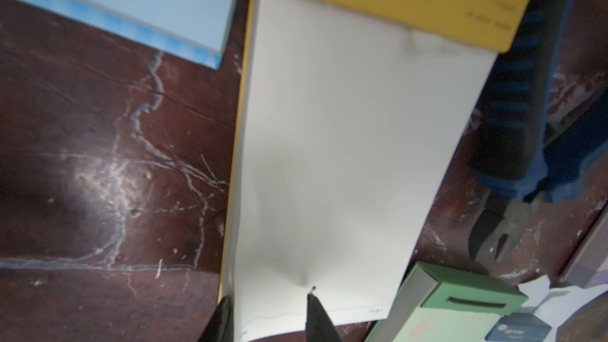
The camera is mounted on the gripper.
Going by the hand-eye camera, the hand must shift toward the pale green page down.
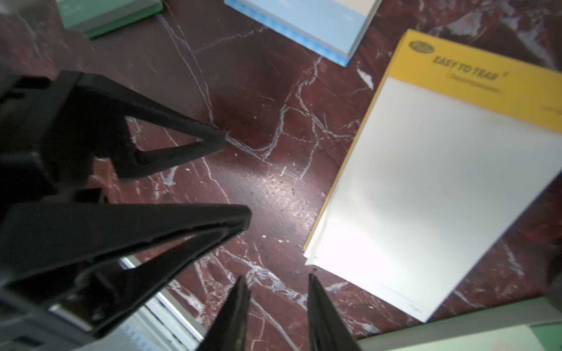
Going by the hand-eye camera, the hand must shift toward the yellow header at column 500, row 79 up.
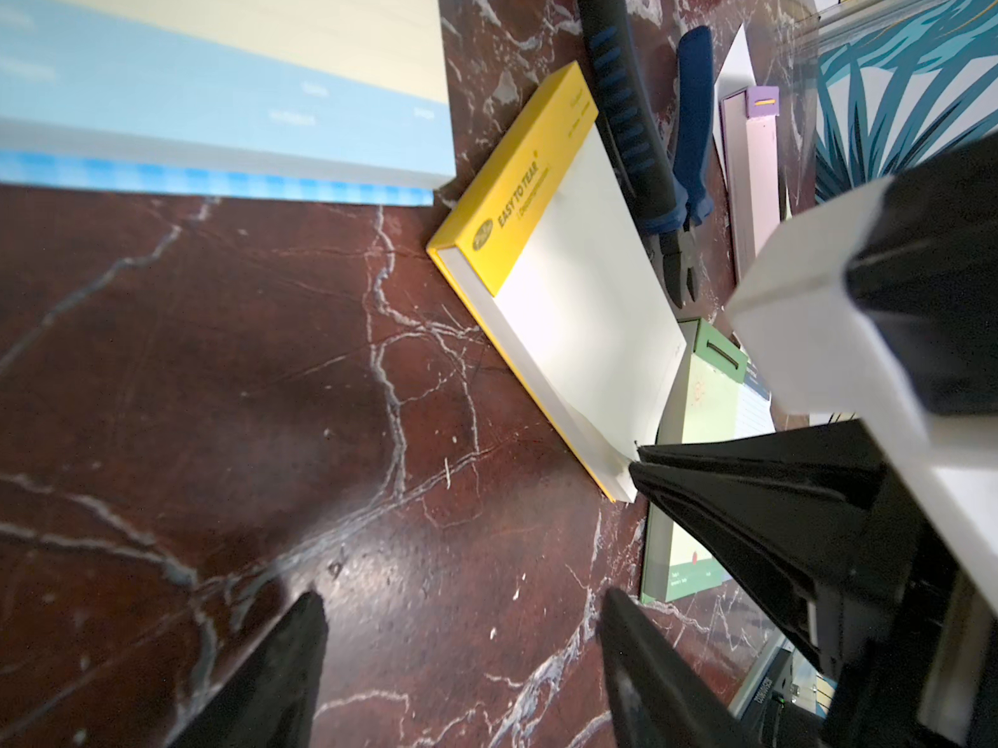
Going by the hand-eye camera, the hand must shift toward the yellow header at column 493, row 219 up.
